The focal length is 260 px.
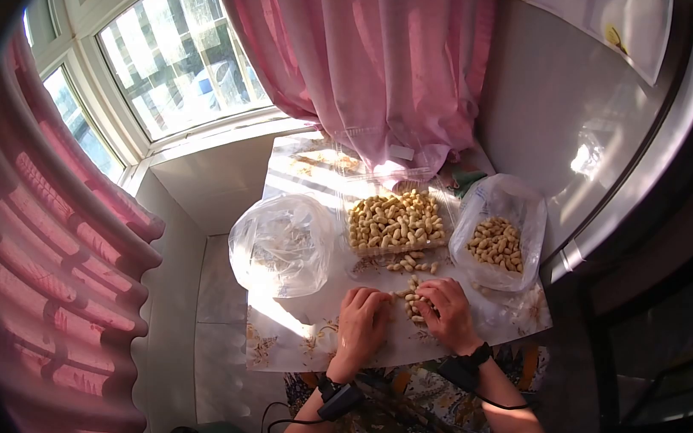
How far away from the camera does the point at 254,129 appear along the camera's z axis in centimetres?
81.6

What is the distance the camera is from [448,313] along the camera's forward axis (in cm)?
35.1

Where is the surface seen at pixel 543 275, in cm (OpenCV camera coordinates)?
(41.2, 12.1, 42.5)

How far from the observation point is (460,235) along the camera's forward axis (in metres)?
0.414

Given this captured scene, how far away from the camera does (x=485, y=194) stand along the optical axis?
0.419 m

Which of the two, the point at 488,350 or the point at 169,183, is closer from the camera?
the point at 488,350

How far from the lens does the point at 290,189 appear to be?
617 millimetres

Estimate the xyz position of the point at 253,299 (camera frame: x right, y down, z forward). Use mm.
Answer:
(-183, 160, 471)

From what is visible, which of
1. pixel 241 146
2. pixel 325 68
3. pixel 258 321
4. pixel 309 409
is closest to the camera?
pixel 309 409

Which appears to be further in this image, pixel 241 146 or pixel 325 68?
pixel 241 146

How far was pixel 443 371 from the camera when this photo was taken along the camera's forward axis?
0.330 metres

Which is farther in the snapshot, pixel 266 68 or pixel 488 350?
pixel 266 68

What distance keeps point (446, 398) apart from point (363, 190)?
0.523 meters

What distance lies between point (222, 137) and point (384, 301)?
734 millimetres

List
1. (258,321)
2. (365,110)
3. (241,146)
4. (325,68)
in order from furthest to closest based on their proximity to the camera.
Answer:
(241,146) > (365,110) > (325,68) > (258,321)

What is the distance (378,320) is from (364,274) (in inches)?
4.09

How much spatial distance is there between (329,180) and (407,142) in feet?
0.719

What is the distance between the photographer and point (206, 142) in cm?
78.8

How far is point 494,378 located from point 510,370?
179 millimetres

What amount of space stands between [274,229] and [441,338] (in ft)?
1.316

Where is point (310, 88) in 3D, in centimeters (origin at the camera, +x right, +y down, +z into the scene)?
(-9.1, -31.9, 59.0)

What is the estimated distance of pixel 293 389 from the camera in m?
0.462

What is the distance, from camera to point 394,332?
41.4 centimetres
